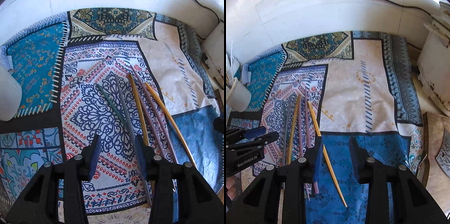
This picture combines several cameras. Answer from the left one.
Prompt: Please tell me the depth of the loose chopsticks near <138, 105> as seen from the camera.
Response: Maybe 15.7 centimeters.

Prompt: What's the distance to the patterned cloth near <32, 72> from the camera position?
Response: 16.3 centimeters from the camera.

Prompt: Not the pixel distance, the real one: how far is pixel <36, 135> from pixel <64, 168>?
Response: Somewhere around 10.5 centimeters.

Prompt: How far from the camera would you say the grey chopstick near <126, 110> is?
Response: 16.0 centimeters.

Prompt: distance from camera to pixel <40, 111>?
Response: Estimated at 14.5 centimeters.

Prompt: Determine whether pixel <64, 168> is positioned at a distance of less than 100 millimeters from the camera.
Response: Yes

